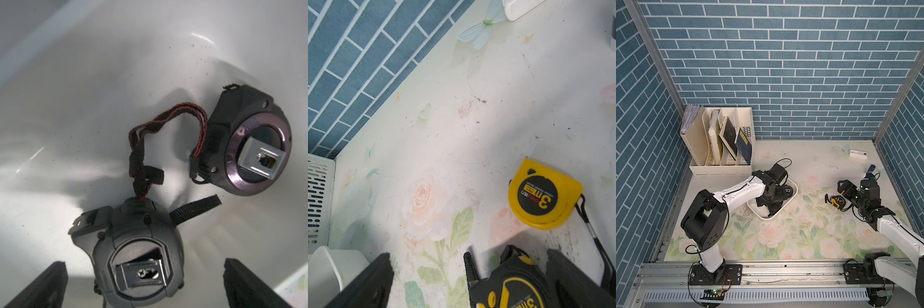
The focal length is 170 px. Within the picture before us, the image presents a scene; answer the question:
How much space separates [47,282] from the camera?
67 mm

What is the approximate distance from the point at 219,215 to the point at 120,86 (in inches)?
5.19

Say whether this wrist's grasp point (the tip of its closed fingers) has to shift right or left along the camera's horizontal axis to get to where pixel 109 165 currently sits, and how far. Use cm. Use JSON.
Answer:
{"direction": "left", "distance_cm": 2.9}

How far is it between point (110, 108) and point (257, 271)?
5.77 inches

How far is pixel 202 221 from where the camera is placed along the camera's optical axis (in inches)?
6.18

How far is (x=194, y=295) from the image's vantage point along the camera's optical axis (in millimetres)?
126

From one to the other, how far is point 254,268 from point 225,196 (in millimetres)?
54

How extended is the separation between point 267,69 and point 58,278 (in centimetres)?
16.4

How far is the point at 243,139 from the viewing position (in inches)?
4.60

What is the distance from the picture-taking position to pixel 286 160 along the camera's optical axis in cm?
12.8

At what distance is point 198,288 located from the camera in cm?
12.8

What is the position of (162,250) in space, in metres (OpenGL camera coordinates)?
(0.005, -0.058, -0.107)

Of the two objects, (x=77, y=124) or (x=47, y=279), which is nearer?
(x=47, y=279)

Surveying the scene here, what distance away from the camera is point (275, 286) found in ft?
0.35

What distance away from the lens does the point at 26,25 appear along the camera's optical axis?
0.11m

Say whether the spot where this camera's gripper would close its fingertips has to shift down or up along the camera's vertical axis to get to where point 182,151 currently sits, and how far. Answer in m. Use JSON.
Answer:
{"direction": "up", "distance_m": 0.057}

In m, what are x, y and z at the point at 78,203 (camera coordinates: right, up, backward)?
(-0.060, -0.036, -0.131)

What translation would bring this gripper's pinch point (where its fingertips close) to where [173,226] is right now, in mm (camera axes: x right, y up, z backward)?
(18, 10, -24)

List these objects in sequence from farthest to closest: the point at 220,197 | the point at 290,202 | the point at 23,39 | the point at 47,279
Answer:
the point at 220,197, the point at 290,202, the point at 23,39, the point at 47,279

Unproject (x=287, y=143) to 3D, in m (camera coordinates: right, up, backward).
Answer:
(0.089, 0.006, -0.122)

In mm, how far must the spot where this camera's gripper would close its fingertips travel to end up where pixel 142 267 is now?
17

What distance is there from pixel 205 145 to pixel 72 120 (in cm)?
9.6

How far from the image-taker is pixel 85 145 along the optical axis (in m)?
0.12

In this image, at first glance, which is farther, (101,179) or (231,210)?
(231,210)

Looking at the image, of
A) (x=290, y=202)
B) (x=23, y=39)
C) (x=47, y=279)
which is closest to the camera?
(x=47, y=279)

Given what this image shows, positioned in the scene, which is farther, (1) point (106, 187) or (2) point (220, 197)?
(2) point (220, 197)

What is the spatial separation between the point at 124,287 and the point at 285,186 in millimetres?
138
